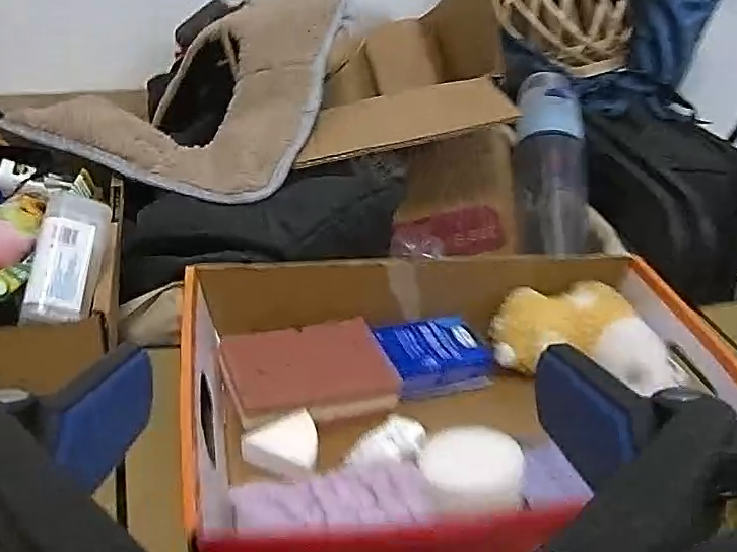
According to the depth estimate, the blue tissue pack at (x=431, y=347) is 19 inches from the camera.
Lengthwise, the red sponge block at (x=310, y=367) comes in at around 4 inches.
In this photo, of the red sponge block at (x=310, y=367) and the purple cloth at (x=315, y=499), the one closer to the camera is the purple cloth.
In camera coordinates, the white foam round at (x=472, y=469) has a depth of 15 inches.
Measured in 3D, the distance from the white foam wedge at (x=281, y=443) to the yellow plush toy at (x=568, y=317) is 8 inches.
